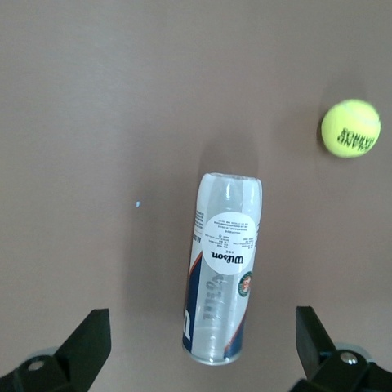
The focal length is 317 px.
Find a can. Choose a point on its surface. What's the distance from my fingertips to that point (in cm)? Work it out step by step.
Where the fingertips would meet: at (203, 312), depth ≈ 16.4 cm
Can: at (222, 270), depth ≈ 34.3 cm
Ahead = object depth - fingertip depth = 34.3 - 16.4 = 17.9 cm
Right of the fingertips ≈ 0.9 cm
Down from the fingertips ≈ 2.0 cm
Distance = sqrt(ahead^2 + right^2 + down^2) = sqrt(17.9^2 + 0.9^2 + 2.0^2) = 18.0 cm
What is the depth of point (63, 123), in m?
0.341
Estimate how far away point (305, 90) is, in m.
0.401
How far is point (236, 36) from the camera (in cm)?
36.9
